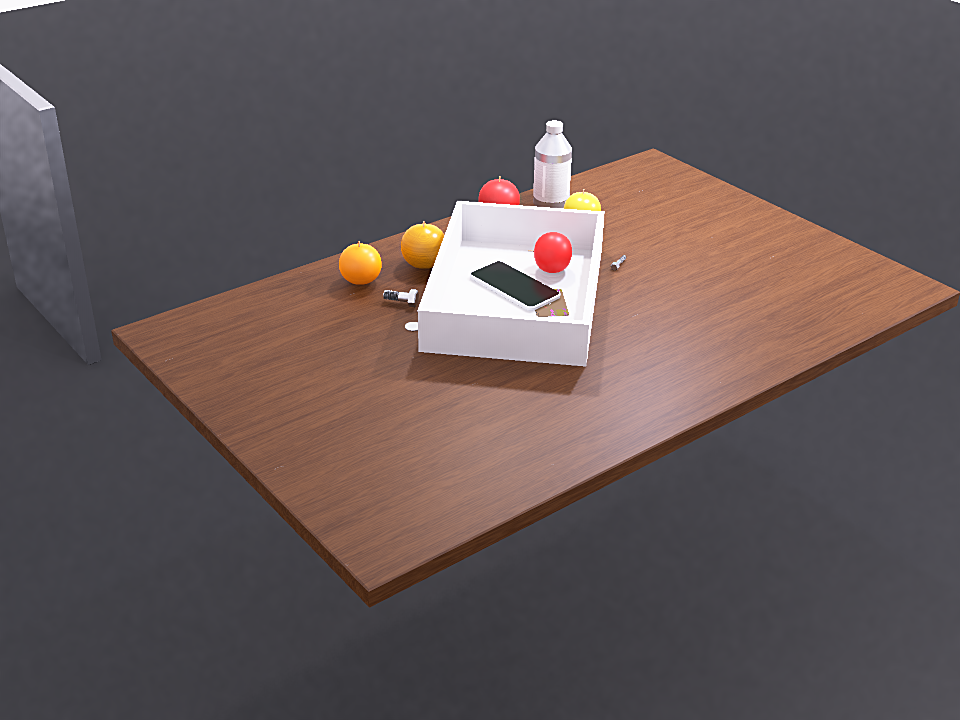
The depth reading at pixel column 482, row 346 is 1.92 m.
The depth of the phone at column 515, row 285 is 2.09 m.
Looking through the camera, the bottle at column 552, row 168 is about 2.31 m away.
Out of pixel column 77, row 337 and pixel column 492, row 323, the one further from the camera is pixel column 77, row 337.
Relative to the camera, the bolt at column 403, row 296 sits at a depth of 2.05 m.
